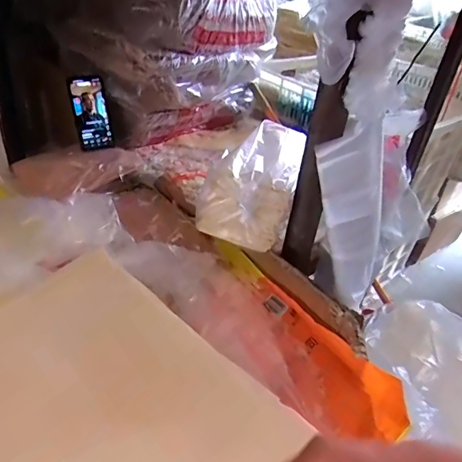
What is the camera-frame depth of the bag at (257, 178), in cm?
71.5
